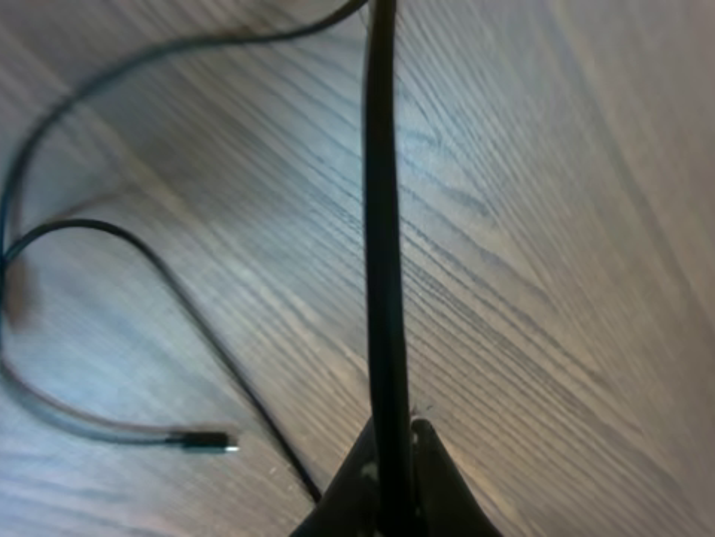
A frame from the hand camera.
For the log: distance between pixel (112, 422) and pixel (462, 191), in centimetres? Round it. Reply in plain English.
Going straight from pixel (112, 422) to pixel (462, 191) covers 24 cm.
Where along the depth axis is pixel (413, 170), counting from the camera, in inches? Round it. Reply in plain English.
Pixel (413, 170) is at a depth of 11 in.
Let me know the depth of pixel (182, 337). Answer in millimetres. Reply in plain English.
Pixel (182, 337) has a depth from the camera of 280 mm.
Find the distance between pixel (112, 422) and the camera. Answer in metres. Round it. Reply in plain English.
Relative to the camera, pixel (112, 422) sits at a depth of 0.29 m.
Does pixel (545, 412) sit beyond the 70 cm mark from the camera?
no
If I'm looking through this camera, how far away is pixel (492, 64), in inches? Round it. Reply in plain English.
Pixel (492, 64) has a depth from the camera of 10 in.
